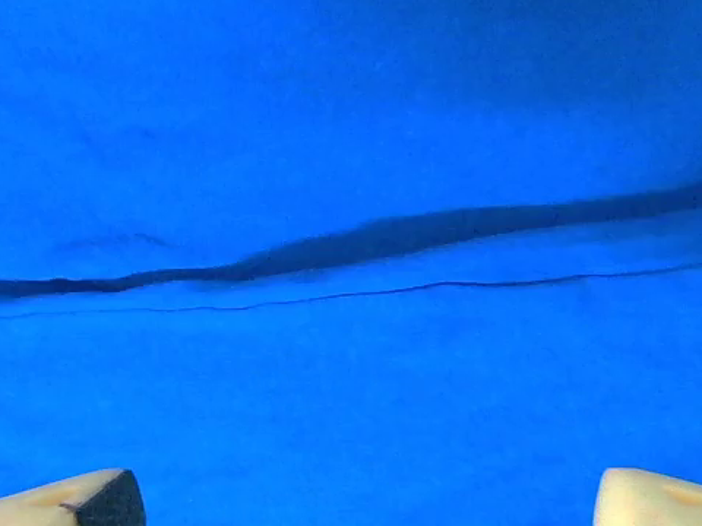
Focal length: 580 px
Prompt: Which has the larger depth value, the spot at x=54, y=140 or the spot at x=380, y=173?
Response: spot at x=54, y=140

Prompt: please estimate depth for the spot at x=82, y=325
Report lengths in m. Leave out the unit.
Response: 0.202

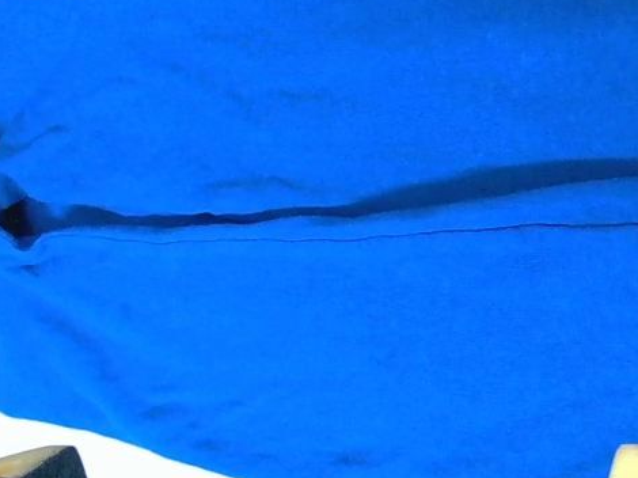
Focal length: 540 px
Prompt: Which has the larger depth value, the spot at x=333, y=121 or the spot at x=565, y=102?
Response: spot at x=333, y=121

Prompt: please estimate depth for the spot at x=576, y=148
Report lengths in m. Leave out the unit.
Response: 0.154

